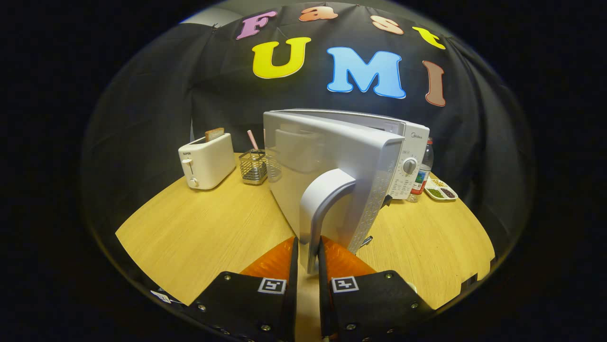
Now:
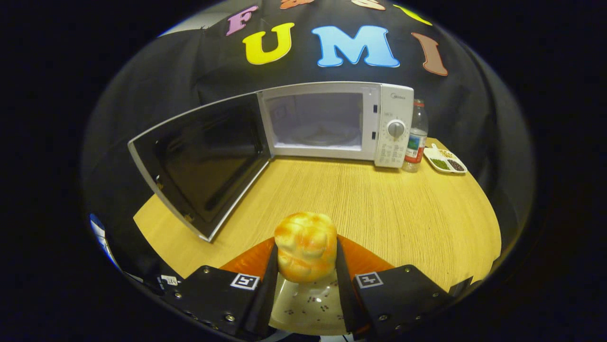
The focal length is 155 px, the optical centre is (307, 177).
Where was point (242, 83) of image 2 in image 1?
[241, 97]
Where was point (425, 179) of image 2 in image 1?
[425, 208]
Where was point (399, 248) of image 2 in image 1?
[418, 265]
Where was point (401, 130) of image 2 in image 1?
[414, 167]
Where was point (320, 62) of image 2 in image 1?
[330, 86]
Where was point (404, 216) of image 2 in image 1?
[416, 241]
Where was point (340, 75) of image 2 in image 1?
[347, 102]
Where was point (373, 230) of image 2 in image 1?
[396, 256]
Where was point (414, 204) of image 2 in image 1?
[421, 230]
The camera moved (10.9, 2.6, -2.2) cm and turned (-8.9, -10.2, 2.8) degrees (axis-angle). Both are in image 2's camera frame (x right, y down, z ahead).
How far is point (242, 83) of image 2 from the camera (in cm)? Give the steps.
Same point in image 1: (241, 97)
Lens distortion: too large to triangulate
Depth: about 64.0 cm
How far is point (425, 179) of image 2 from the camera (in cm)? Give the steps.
Same point in image 1: (425, 208)
Lens distortion: too large to triangulate
Depth: about 32.6 cm
